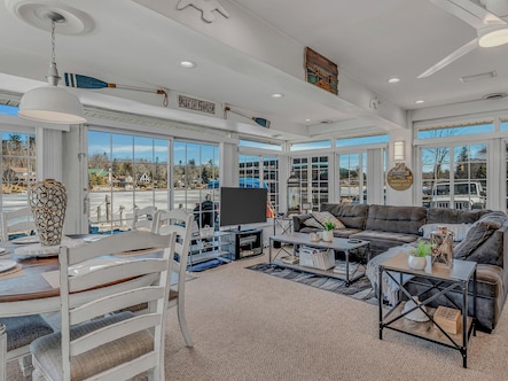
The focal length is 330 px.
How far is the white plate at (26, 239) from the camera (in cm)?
254.9
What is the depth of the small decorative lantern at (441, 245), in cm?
266.4
